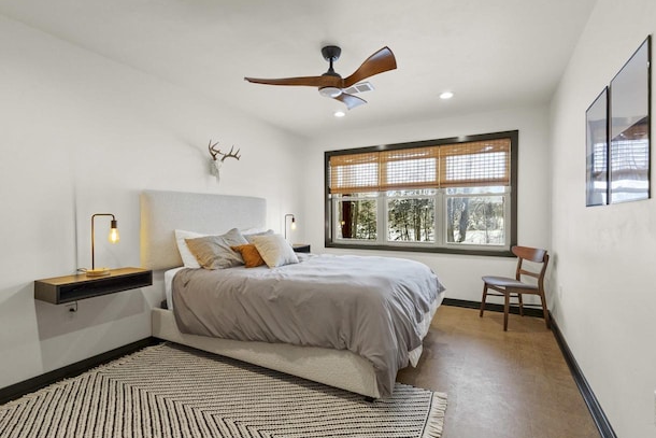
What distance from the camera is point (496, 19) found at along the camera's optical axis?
2343mm

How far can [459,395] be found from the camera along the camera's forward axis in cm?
230

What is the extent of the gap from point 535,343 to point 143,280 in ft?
11.7

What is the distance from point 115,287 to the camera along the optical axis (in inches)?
103

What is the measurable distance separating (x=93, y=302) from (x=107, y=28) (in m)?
2.12

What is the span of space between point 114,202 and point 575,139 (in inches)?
152

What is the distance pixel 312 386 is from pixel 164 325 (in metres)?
1.59

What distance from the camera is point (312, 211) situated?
564 cm

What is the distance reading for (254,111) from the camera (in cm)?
430

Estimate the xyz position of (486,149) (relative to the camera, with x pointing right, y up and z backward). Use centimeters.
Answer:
(208, 92, -443)

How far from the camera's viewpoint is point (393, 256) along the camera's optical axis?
501 centimetres

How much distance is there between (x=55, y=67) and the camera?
255 centimetres

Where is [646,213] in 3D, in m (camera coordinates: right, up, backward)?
(1.34, 0.02, -1.43)

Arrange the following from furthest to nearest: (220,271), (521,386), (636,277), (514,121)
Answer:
(514,121) → (220,271) → (521,386) → (636,277)

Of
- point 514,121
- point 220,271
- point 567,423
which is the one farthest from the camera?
point 514,121

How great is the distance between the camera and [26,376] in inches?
93.1

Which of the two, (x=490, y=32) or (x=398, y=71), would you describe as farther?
(x=398, y=71)

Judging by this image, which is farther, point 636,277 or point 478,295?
point 478,295

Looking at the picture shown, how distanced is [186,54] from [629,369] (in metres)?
3.55

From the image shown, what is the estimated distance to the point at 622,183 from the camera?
1.69m

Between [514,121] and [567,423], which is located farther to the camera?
[514,121]

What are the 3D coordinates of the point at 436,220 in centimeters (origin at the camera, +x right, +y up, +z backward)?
(153, -1, -479)

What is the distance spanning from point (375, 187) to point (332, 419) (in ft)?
11.9
